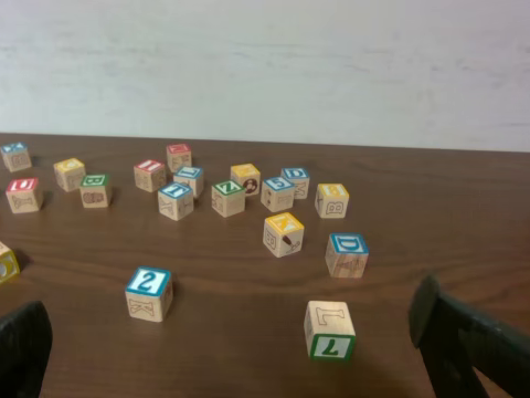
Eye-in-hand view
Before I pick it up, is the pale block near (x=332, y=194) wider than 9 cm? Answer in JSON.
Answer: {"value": false}
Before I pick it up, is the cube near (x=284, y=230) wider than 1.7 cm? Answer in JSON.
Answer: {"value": true}
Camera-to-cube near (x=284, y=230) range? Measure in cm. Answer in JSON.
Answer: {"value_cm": 35.3}
